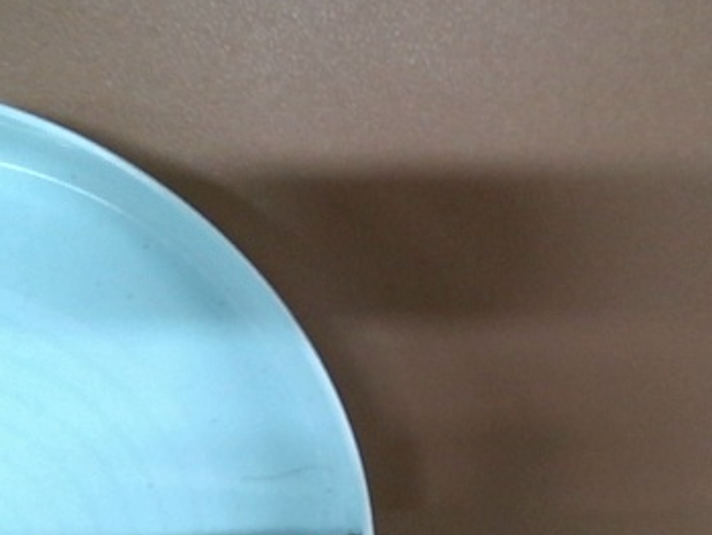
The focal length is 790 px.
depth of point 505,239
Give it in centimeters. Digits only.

15.1

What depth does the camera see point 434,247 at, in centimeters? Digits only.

15.2

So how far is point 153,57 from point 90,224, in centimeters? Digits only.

3.3

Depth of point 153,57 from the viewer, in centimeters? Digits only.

14.8

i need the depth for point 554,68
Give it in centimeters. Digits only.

14.5

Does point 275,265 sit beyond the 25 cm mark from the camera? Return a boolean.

false

